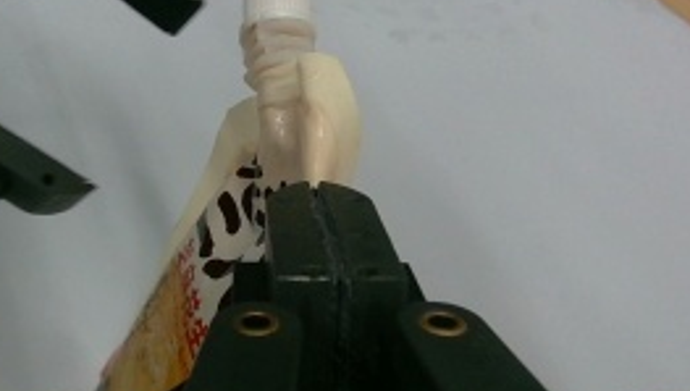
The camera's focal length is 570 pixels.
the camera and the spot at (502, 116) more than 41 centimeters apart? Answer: no
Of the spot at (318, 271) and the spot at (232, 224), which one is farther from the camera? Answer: spot at (232, 224)
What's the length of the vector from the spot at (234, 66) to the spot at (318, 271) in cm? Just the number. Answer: 25.4
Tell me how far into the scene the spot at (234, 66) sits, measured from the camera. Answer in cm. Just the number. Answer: 31.3
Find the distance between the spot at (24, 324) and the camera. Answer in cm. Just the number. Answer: 21.3
